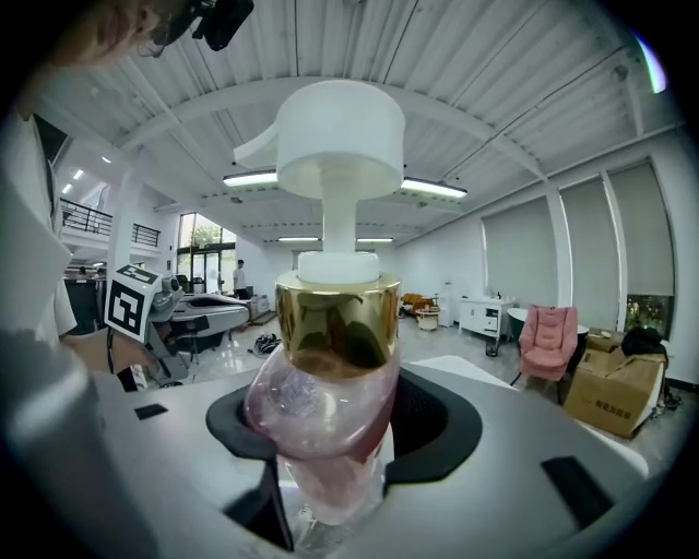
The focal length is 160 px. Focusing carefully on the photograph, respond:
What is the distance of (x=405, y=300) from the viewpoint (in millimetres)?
5655

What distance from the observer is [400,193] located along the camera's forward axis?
288.6 cm

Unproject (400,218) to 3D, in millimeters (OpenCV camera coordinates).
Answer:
(1390, -1660, 4263)

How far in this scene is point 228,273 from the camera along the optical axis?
5.830 meters

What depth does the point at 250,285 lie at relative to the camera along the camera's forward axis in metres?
5.748

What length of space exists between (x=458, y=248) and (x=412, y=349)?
2776mm

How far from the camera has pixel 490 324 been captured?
2.348m

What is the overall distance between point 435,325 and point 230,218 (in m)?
5.631

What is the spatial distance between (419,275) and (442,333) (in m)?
2.440

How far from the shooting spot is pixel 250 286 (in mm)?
5558

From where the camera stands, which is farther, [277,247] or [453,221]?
[277,247]

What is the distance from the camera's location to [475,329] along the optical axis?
2.677 metres

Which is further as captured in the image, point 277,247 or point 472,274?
point 277,247

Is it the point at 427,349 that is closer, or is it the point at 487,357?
the point at 487,357

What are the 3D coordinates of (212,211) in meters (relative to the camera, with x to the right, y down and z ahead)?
(-2.953, -1.472, 2.805)

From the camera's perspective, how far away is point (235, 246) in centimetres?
570.1

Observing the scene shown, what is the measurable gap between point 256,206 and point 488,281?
17.102ft
